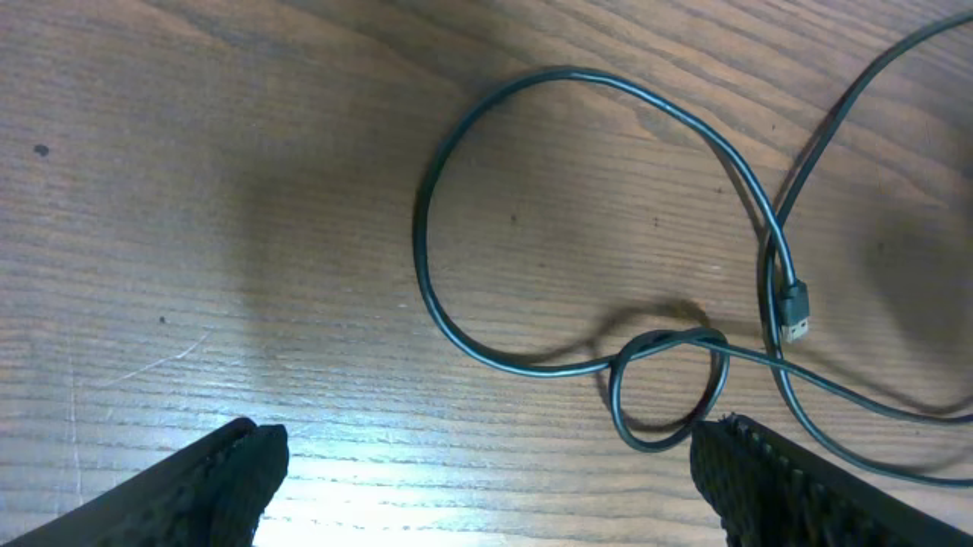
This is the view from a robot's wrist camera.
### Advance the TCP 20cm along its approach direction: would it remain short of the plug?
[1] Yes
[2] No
2

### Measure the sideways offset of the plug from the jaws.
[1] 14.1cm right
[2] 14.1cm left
1

